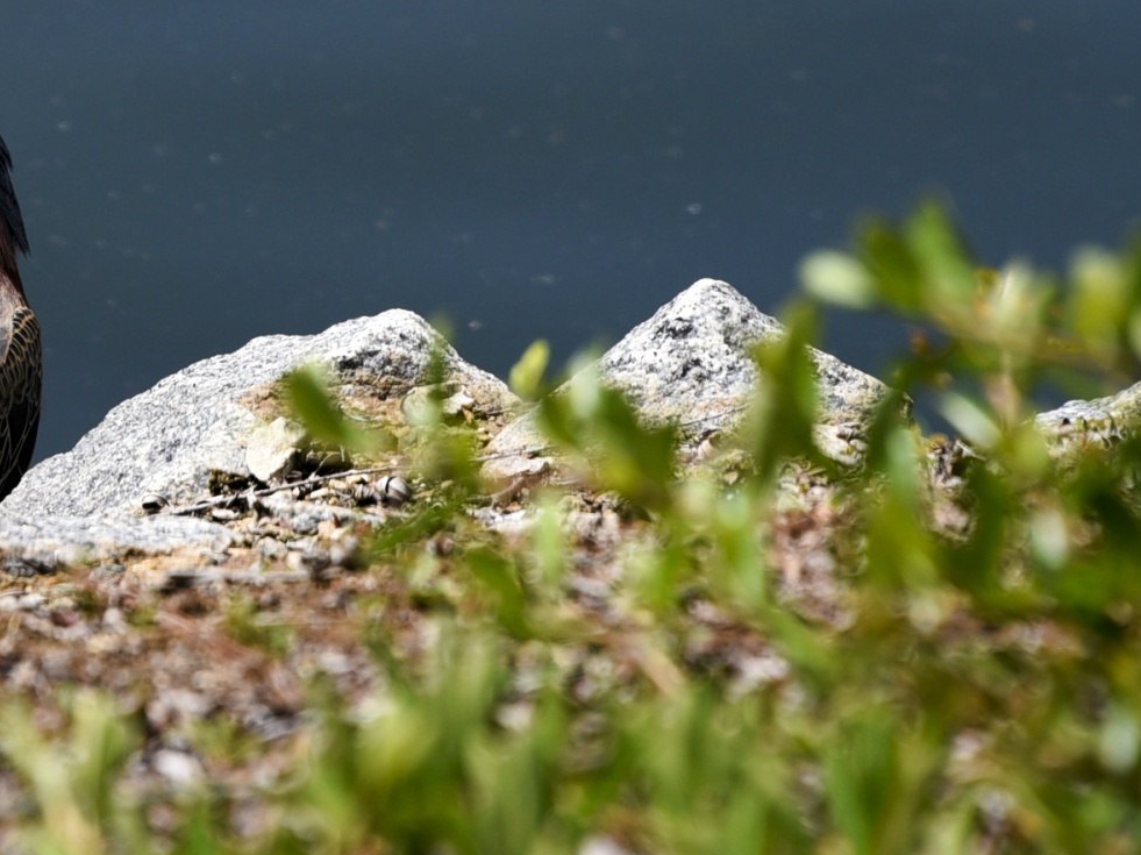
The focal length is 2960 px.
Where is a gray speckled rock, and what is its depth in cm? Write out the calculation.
Position in the image: (237, 413)
Opposite edges: (5, 503), (451, 350)
Size in pixels = √((451 − 5)² + (503 − 350)²) = 472 px
Real size ≈ 17.2 cm
Distance = focal length × real size / size in pixels = 2960 × 17.2 / 472 = 107.9 cm
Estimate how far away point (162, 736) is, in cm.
71.8
